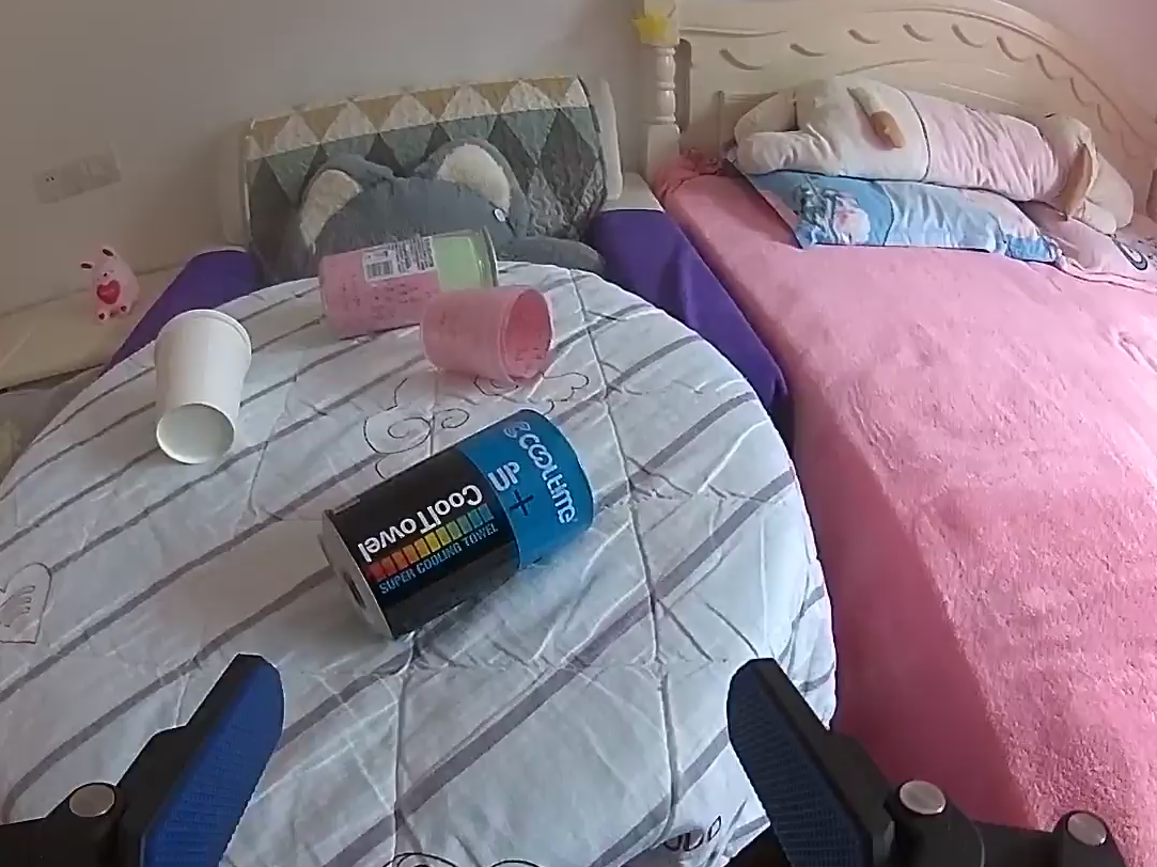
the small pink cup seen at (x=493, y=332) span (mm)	89
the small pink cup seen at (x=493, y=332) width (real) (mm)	59
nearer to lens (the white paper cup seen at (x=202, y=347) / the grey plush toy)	white paper cup
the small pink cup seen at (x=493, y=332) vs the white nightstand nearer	small pink cup
